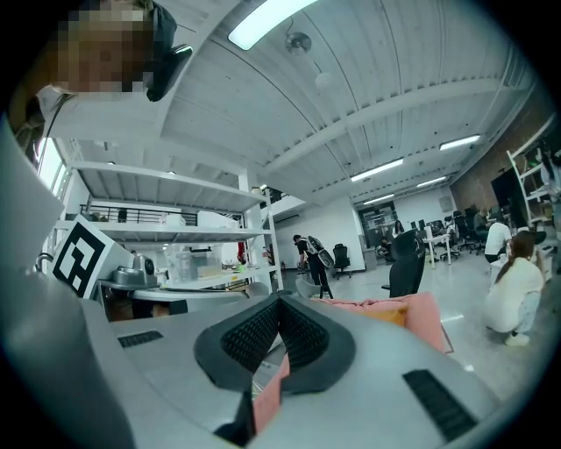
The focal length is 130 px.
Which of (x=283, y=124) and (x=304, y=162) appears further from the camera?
(x=304, y=162)

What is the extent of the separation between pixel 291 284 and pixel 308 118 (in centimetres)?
409.7

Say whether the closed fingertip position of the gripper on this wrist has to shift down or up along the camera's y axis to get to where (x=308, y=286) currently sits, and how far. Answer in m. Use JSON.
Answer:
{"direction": "down", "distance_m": 0.722}

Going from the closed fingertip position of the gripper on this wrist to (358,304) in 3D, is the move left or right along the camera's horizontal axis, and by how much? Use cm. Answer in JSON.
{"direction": "right", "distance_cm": 38.9}

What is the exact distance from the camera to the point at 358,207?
5.010 metres

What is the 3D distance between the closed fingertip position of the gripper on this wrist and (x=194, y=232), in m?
1.062

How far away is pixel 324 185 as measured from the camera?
3.766m

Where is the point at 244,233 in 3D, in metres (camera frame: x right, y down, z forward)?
(-0.374, 0.052, 1.302)

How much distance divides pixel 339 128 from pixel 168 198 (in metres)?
2.359

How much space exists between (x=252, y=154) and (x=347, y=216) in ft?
12.521

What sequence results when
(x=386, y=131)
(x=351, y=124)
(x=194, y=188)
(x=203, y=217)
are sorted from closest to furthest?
(x=194, y=188), (x=351, y=124), (x=386, y=131), (x=203, y=217)

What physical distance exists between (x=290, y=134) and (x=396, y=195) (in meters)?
5.092

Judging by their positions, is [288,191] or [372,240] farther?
[372,240]

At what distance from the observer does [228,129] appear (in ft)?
5.009

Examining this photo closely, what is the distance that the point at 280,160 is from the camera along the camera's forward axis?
2.264 meters

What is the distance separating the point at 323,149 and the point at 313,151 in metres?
0.208

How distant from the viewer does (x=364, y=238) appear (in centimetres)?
458.4

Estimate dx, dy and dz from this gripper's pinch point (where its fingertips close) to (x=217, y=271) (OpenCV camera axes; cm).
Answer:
(-52.4, 30.6, 91.1)

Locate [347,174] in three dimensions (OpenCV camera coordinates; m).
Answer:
(1.767, -1.453, 3.160)

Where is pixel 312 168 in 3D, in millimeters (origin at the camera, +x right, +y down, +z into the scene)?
(719, -1374, 2841)

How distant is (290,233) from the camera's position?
5.626 m

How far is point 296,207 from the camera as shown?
4.609 metres

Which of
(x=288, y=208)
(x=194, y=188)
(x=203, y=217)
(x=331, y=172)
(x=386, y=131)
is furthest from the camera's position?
(x=203, y=217)

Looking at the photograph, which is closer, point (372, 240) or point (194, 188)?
point (194, 188)

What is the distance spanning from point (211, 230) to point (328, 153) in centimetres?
252.2

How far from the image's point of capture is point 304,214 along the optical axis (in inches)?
208.55

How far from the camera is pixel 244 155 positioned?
2130 millimetres
